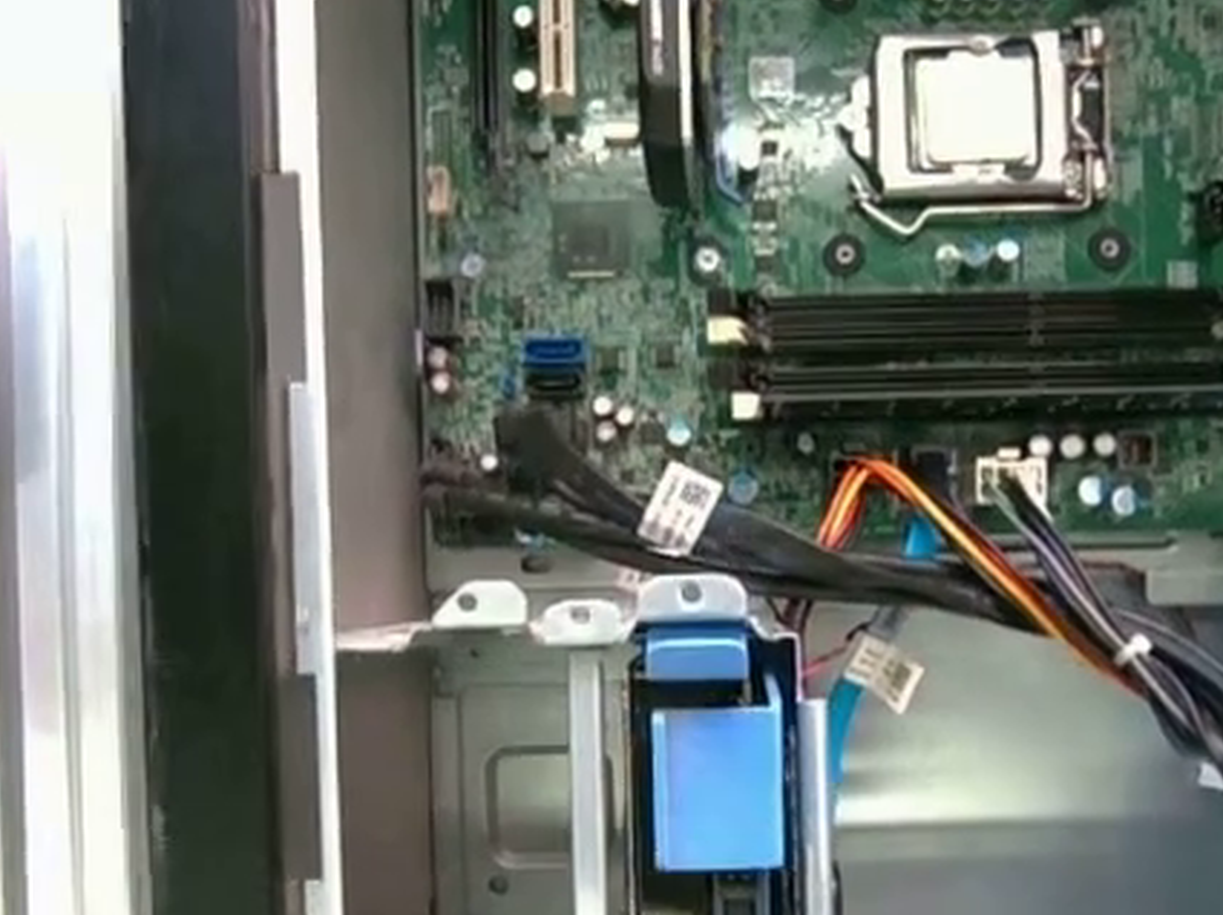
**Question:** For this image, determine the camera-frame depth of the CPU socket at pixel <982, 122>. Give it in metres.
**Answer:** Approx. 0.32 metres

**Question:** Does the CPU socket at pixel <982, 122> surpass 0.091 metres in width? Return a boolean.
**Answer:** False

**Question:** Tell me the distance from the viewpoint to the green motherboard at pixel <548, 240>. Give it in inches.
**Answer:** Approx. 13 inches

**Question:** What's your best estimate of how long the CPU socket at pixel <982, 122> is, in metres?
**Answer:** Approx. 0.07 metres

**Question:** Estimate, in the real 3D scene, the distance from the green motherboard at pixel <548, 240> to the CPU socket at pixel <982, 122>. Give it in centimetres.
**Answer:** Approx. 13 centimetres

